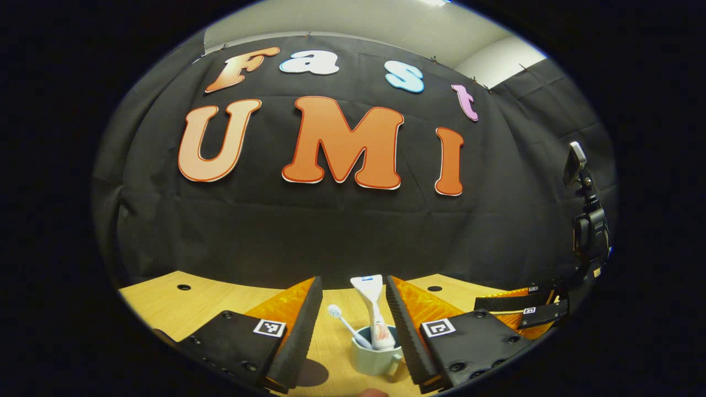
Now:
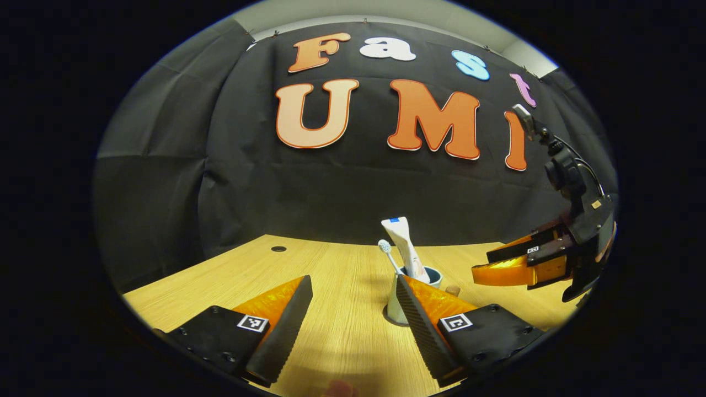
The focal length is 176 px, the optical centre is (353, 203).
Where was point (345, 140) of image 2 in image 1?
[237, 173]
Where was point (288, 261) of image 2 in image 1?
[189, 300]
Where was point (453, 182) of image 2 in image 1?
[366, 217]
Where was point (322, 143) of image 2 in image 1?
[214, 176]
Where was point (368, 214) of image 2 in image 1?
[265, 258]
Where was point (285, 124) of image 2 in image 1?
[186, 152]
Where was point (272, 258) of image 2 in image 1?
[175, 296]
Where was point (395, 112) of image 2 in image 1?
[295, 136]
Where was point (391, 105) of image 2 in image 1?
[292, 127]
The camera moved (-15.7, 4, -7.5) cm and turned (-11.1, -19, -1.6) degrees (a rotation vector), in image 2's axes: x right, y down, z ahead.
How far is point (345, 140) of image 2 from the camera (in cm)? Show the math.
Match in image 1: (237, 173)
Lens distortion: too large to triangulate
Depth by eye ≈ 56.2 cm
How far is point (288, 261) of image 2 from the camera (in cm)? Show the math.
Match in image 1: (189, 300)
Lens distortion: too large to triangulate
Depth by eye ≈ 50.7 cm
